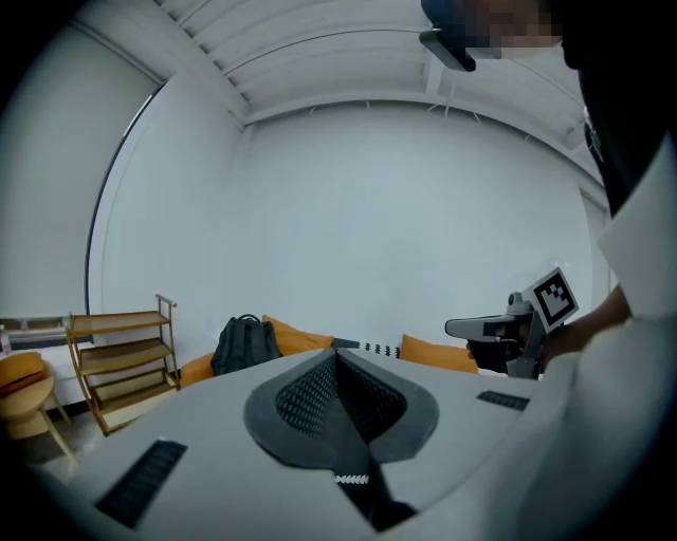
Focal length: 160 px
**Tell me the distance between the spot at column 269, row 253 and the spot at column 297, row 322. [centimeters]**
60.0

**The spot at column 384, row 258 farther than the black backpack at pixel column 245, row 343 by, in centimeters?**
30.7

**what's the real distance the spot at column 384, row 258 to the black backpack at pixel column 245, row 343
[centimeters]**
100.9

**From where this photo was taken, how far away is the spot at column 269, row 253, in centimeters?**
122.7

**How far does the spot at column 328, row 144 lie from the point of view of this shot, in centimeters?**
118.8

**what is distance between the spot at column 295, row 288 and the spot at column 396, row 325
[centimeters]**
77.2

**Distance of the spot at column 297, row 322 from the lens, in centimeters?**
115.4

